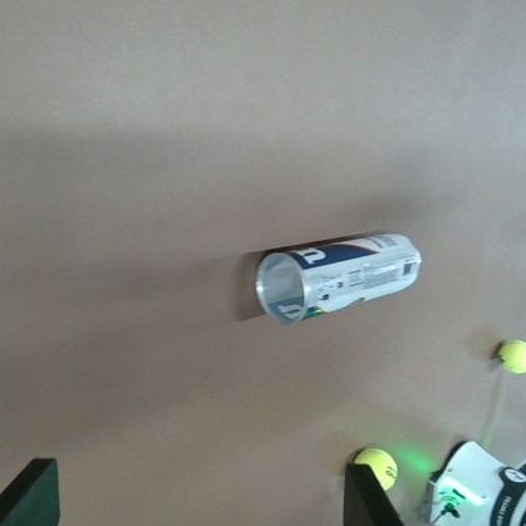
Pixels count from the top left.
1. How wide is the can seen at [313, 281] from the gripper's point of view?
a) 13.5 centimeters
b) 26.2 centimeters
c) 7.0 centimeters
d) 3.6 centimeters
c)
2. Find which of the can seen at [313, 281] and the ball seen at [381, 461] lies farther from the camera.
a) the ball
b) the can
a)
